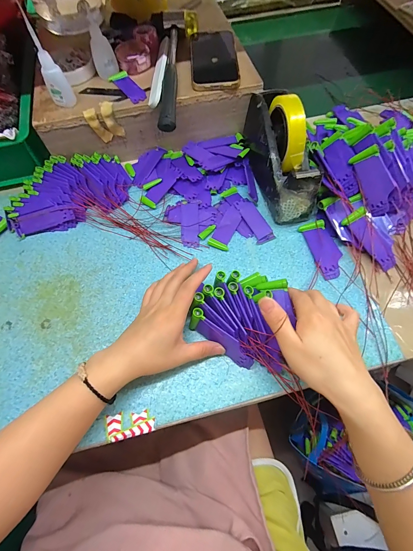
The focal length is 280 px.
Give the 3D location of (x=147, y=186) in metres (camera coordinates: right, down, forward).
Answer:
(-0.094, -0.144, 0.443)

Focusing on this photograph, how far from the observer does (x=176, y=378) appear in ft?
1.071

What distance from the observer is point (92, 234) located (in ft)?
1.368

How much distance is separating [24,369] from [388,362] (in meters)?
0.437

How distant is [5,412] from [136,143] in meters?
0.418

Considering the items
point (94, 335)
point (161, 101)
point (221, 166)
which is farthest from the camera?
point (221, 166)

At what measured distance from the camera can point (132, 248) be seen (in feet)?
1.331

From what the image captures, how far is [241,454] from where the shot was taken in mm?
405

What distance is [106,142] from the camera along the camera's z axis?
442 mm

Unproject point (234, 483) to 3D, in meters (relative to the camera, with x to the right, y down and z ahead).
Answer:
(0.040, 0.293, 0.389)

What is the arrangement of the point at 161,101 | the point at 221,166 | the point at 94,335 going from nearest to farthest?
the point at 94,335, the point at 161,101, the point at 221,166

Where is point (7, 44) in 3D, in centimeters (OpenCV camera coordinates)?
(-36.2, -41.9, 50.2)

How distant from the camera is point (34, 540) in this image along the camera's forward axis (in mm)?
395

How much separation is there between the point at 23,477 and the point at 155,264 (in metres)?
0.261

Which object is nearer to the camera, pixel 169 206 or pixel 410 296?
pixel 410 296

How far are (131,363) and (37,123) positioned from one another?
0.368 meters

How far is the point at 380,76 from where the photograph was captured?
1.866 ft

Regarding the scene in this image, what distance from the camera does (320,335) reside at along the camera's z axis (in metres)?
0.258

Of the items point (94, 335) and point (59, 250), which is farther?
point (59, 250)

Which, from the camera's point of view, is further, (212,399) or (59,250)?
(59,250)

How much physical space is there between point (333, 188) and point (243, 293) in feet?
0.644

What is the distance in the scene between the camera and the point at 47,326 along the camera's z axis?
0.357m

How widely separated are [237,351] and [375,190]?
0.292 m
